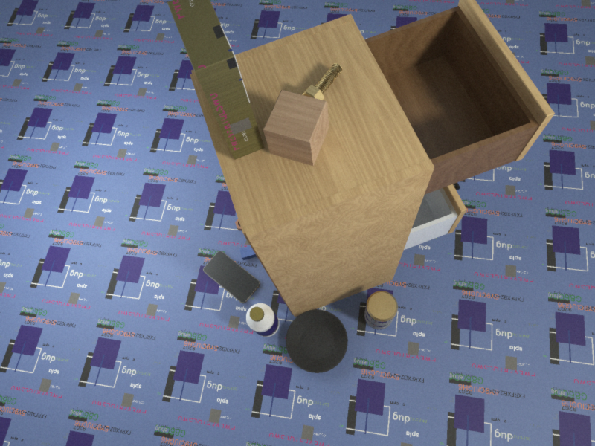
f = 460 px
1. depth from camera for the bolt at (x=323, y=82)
24.8 in
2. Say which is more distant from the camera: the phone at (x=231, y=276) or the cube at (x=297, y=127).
The phone
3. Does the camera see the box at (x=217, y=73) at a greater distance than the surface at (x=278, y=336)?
No
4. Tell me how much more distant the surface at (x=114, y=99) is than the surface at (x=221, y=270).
9.5 in
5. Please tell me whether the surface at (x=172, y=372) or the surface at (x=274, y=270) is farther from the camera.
The surface at (x=172, y=372)
